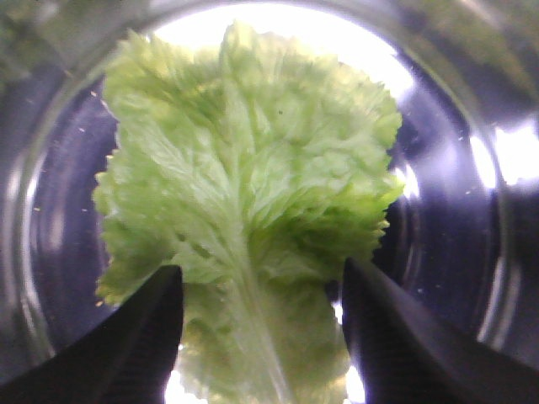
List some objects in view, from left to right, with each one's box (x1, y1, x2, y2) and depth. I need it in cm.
clear glass bowl: [0, 0, 539, 382]; 14.8 cm
green lettuce leaf: [93, 23, 402, 404]; 15.6 cm

